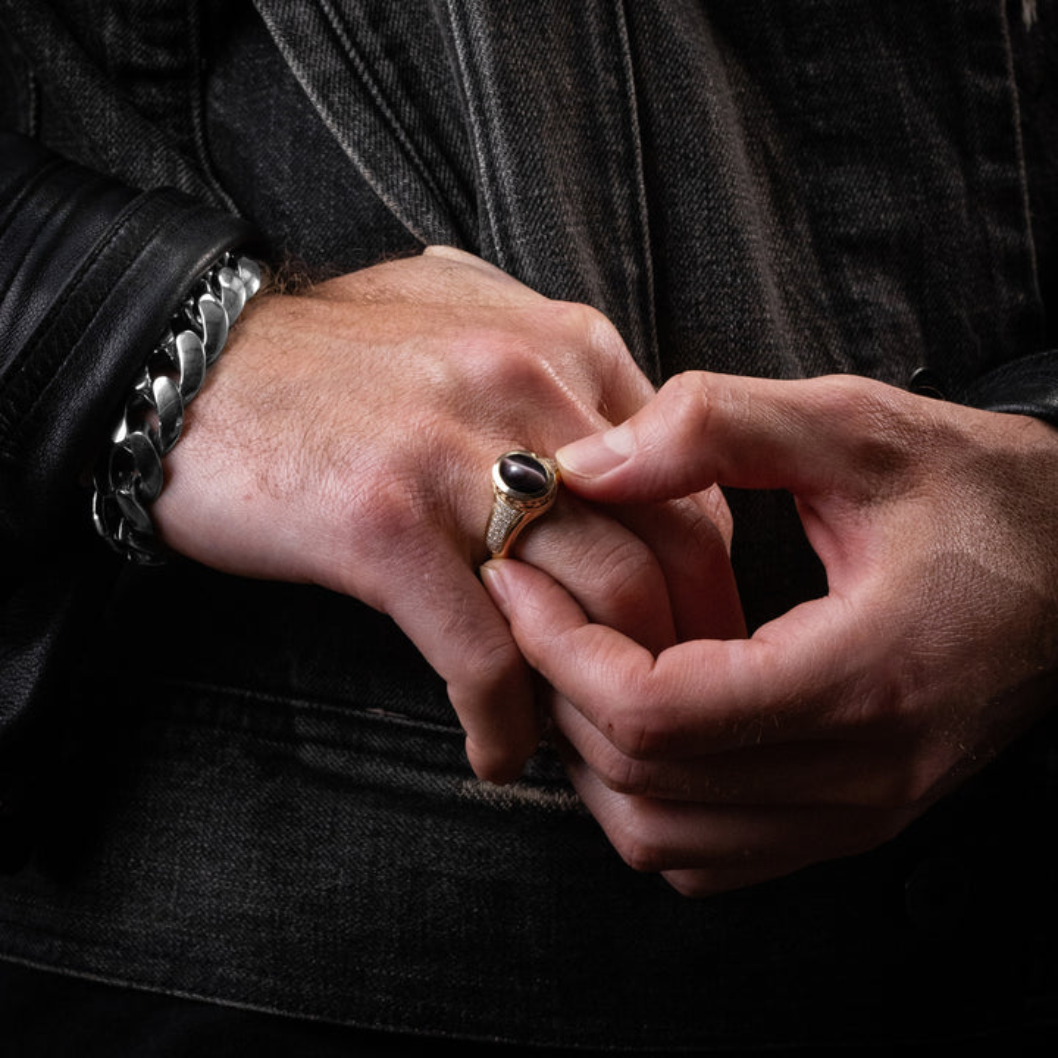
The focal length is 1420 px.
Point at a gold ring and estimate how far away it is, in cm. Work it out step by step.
Position in the image: (519, 497)
Opposite edges: (492, 557), (537, 456)
Size in pixels = √((537 − 492)² + (557 − 456)²) = 111 px
Actual size ≈ 2.2 cm
Distance = focal length × actual size / size in pixels = 1420 × 2.2 / 111 = 28.1 cm
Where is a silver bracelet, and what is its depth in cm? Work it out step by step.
Position in the image: (163, 407)
Opposite edges: (108, 542), (231, 254)
Size in pixels = √((231 − 108)² + (542 − 254)²) = 313 px
Actual size ≈ 6.8 cm
Distance = focal length × actual size / size in pixels = 1420 × 6.8 / 313 = 30.8 cm
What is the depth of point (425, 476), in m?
0.289
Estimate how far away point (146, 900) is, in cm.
34.9
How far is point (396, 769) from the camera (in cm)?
35.3
